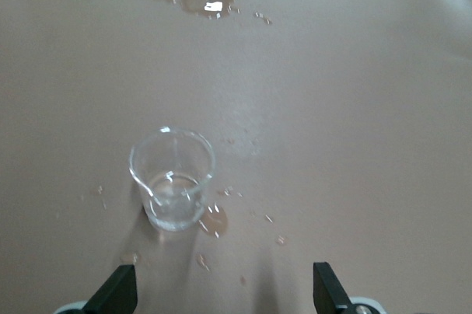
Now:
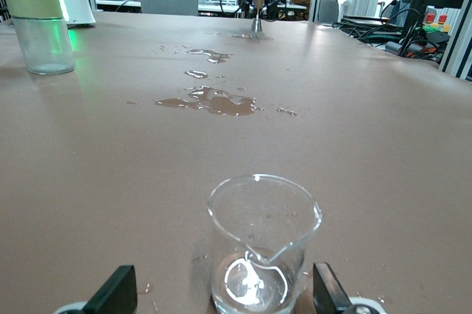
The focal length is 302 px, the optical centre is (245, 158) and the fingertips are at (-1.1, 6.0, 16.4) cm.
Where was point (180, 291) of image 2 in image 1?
[123, 196]
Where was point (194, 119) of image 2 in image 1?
[165, 17]
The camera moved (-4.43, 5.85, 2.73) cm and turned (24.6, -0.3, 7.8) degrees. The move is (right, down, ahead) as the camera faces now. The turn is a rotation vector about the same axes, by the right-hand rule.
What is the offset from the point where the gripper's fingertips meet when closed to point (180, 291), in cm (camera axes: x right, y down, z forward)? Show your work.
In image 1: (123, 196)
Lens distortion: small
Without the rotation = (123, 196) rotated by (-24.6, 0.3, -7.8) degrees = (120, 365)
Shift in y = 365 − 291 = 74 px
Pixels from centre = 365 − 158 = 207 px
Depth = (focal length × move down − pixels from centre × move ahead) / shift = (302 × 5.85 − 207 × 2.73) / 74 = (1766.7 − 565.11) / 74 = 1201.59 / 74 = 16.2 cm
Right of the camera = (x − centre x) × depth / focal length = (180 − 245) × 16.2 / 302 = -3.5 cm
Down from the camera = (y − centre y) × depth / focal length = (291 − 158) × 16.2 / 302 = 7.1 cm
Offset = (right, down, depth) − fingertips = (-3.5, 7.1, 16.2) − (-1.1, 6.0, 16.4) = (-2.4, 1.1, -0.2) cm
Would closing now pinch that exact spot? maybe
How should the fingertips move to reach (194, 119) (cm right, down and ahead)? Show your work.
In image 1: (165, 17)
Lens distortion: small
Without the rotation = (165, 17) rotated by (-24.6, 0.3, -7.8) degrees = (165, 166)
Shift in y = 166 − 119 = 47 px
Pixels from centre = 166 − 158 = 8 px
Depth = (focal length × move down − pixels from centre × move ahead) / shift = (302 × 5.85 − 8 × 2.73) / 47 = (1766.7 − 21.84) / 47 = 1744.86 / 47 = 37.1 cm
Right of the camera = (x − centre x) × depth / focal length = (194 − 245) × 37.1 / 302 = -6.3 cm
Down from the camera = (y − centre y) × depth / focal length = (119 − 158) × 37.1 / 302 = -4.8 cm
Offset = (right, down, depth) − fingertips = (-6.3, -4.8, 37.1) − (-1.1, 6.0, 16.4) = (-5.2, -10.8, 20.7) cm
Would closing now pinch that exact spot? no
